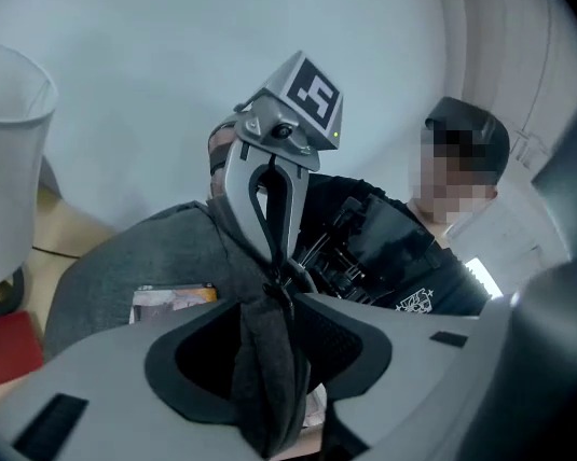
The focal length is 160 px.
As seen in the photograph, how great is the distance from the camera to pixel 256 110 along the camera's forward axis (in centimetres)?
10.4

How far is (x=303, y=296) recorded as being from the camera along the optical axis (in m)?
0.104

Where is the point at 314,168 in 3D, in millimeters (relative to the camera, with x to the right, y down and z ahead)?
(28, -65, 163)

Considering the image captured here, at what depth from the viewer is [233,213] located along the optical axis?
0.112m

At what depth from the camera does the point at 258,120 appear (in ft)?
0.341

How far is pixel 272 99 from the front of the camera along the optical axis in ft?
0.320

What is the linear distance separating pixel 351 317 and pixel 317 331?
25 millimetres

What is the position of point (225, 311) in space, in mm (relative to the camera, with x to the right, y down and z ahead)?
(-37, 51, 91)

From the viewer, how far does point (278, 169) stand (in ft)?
0.445

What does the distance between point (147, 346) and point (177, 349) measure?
1.4 centimetres

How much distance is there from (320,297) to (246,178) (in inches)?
3.87

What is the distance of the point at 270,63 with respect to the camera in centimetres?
29.4

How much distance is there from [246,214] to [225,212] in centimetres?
1.6

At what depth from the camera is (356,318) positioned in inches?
2.94

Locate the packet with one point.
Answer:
[174, 302]

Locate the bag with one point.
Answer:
[120,263]
